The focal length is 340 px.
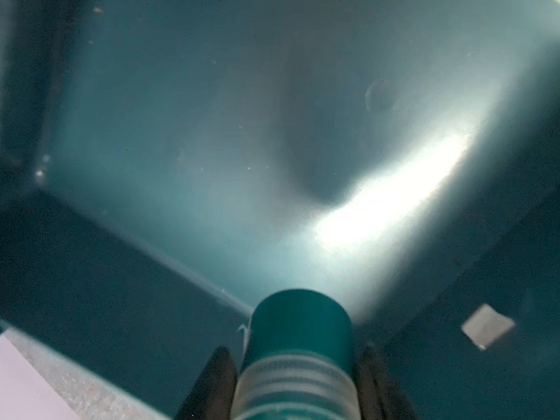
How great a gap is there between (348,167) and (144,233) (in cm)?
10.8

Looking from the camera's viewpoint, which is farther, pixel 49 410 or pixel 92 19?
pixel 49 410

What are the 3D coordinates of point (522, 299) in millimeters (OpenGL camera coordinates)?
(81, -27, -112)

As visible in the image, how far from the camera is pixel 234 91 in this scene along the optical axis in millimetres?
130

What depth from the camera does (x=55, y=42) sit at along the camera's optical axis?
132 mm

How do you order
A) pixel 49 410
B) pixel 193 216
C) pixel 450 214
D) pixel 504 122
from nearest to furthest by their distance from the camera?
pixel 504 122
pixel 450 214
pixel 193 216
pixel 49 410

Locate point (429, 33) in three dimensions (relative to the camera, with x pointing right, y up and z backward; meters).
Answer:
(0.050, 0.055, -0.107)

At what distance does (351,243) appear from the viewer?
15.3 centimetres

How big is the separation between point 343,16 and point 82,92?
0.374 ft

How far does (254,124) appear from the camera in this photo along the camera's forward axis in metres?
0.135

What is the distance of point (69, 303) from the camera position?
0.469ft

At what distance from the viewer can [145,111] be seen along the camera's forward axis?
143 mm

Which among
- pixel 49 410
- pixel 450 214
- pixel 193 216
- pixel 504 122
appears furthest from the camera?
pixel 49 410

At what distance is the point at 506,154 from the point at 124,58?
152mm

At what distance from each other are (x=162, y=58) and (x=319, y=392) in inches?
4.78

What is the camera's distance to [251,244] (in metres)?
0.164

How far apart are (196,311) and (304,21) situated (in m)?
0.132

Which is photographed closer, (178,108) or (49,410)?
(178,108)

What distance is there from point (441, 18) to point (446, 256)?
0.292 feet

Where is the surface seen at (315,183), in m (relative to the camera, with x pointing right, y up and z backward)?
(0.015, 0.011, -0.142)

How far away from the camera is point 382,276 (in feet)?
0.516

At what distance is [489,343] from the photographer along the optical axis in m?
0.117

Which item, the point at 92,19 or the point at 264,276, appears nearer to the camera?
the point at 92,19
